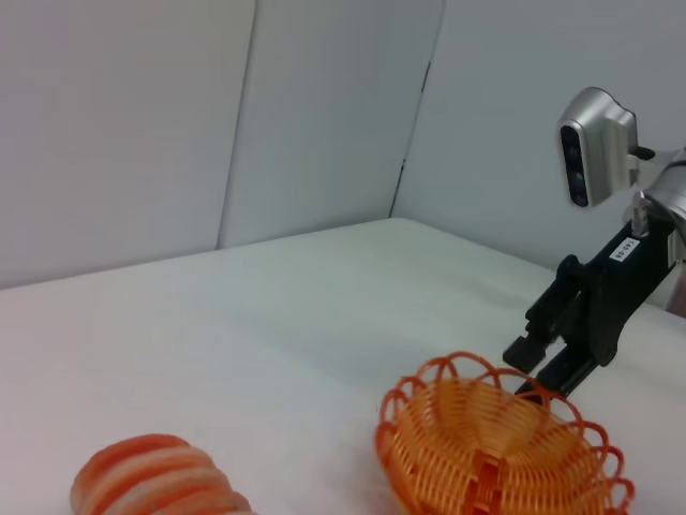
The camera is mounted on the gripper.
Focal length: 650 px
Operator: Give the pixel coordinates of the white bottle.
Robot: I don't see the white bottle anywhere in the frame.
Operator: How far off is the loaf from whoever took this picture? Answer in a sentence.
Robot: Relative to the camera, the loaf sits at a depth of 24.9 centimeters.
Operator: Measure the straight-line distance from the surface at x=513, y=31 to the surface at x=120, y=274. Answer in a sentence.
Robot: The direct distance between the surface at x=513, y=31 and the surface at x=120, y=274 works out to 58.6 centimeters.
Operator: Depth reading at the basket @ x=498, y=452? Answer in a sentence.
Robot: The camera is separated from the basket @ x=498, y=452 by 37.0 centimeters.
